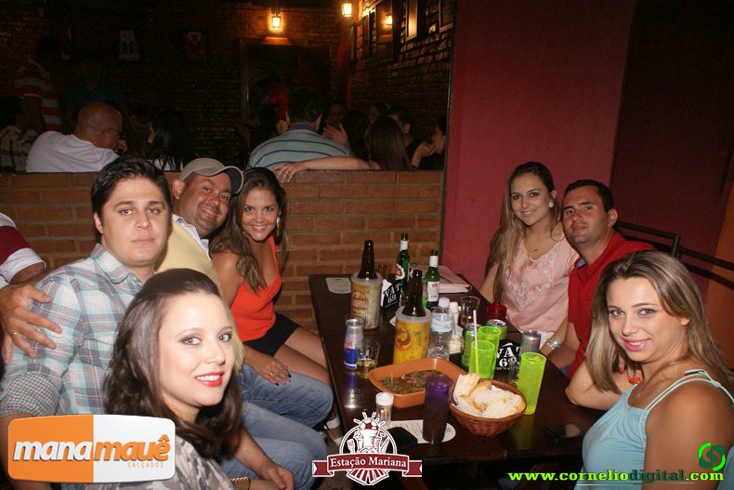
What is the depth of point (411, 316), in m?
1.531
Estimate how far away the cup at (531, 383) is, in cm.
139.8
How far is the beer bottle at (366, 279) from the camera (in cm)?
190.1
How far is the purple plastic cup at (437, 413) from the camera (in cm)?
129.6
